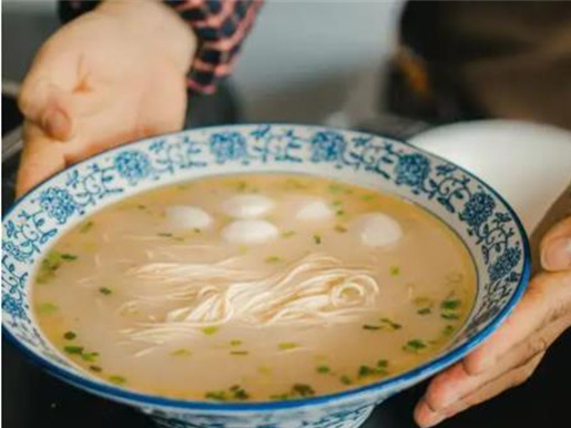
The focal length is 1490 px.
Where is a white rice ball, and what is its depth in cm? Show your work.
Location: (250, 232)
Endpoints: (222, 233), (278, 231)
Size in the image = sqrt((278 - 222)^2 + (233 - 231)^2) = 56 px
Real size: about 3.0 cm
Depth = focal length * real size / size in the image = 1490 * 3.0 / 56 = 79.8 cm
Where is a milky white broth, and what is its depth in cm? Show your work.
Location: (258, 347)
Endpoints: (36, 297), (475, 287)
Size in the image = sqrt((475 - 36)^2 + (297 - 287)^2) = 439 px
Real size: about 21.6 cm
Depth = focal length * real size / size in the image = 1490 * 21.6 / 439 = 73.3 cm
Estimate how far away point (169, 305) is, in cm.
72.8
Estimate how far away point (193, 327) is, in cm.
70.8
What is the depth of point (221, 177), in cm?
85.3
